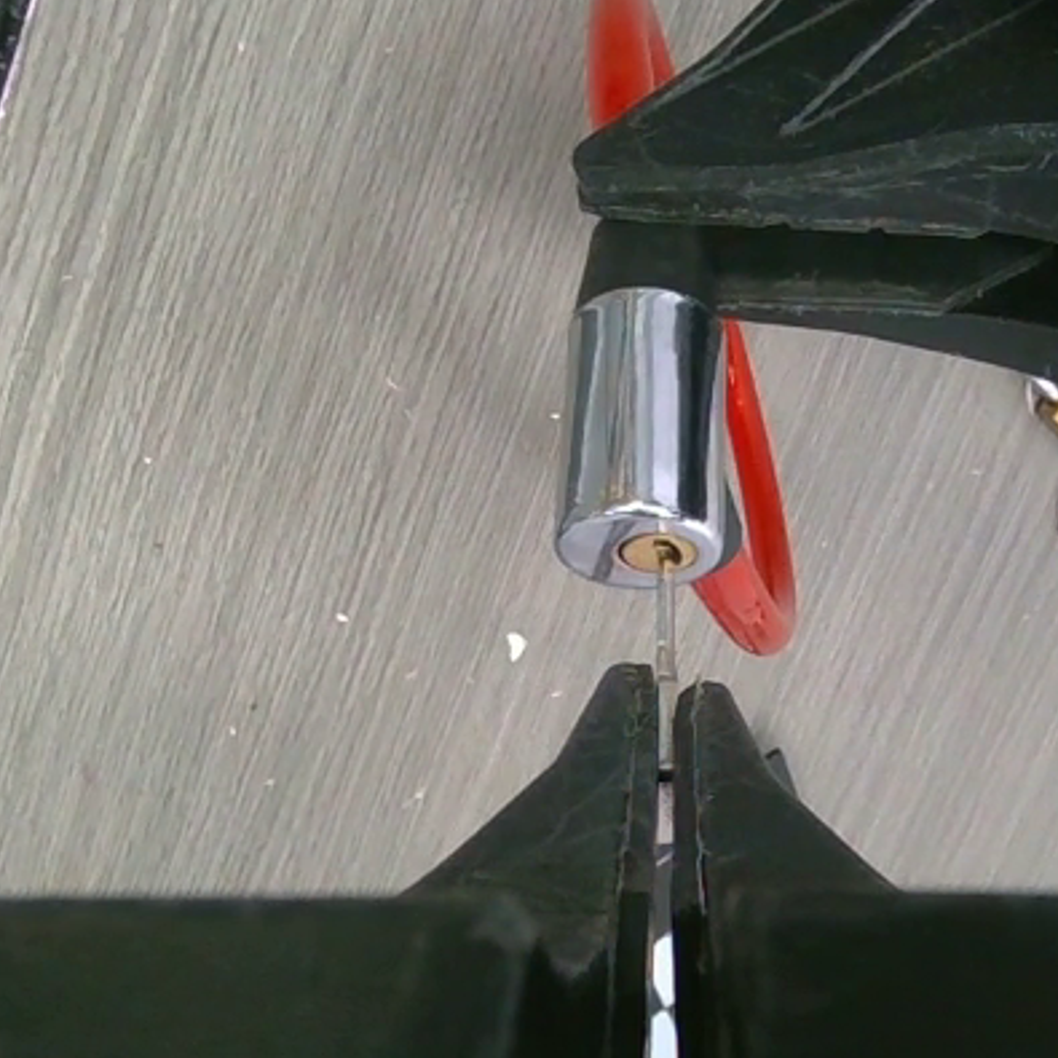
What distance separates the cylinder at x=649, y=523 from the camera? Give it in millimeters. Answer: 160mm
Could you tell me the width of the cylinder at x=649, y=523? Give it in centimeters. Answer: 2.2cm
